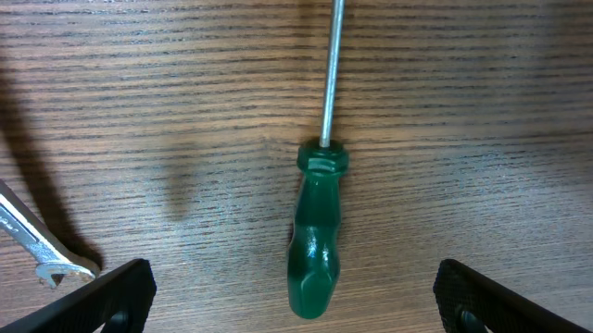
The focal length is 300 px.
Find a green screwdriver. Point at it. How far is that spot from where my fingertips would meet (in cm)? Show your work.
Where the fingertips would meet: at (294, 273), depth ~ 9.5 cm
Green screwdriver: at (321, 161), depth ~ 8.7 cm
Forward = object depth - fingertip depth = 8.7 - 9.5 = -0.8 cm
Right of the fingertips ~ 0.8 cm
Down from the fingertips ~ -3.5 cm
Distance = sqrt(forward**2 + right**2 + down**2) = sqrt((-0.8)**2 + 0.8**2 + (-3.5)**2) = 3.7 cm
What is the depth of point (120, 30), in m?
0.08
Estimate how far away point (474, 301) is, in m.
0.07
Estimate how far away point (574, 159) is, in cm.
11.1
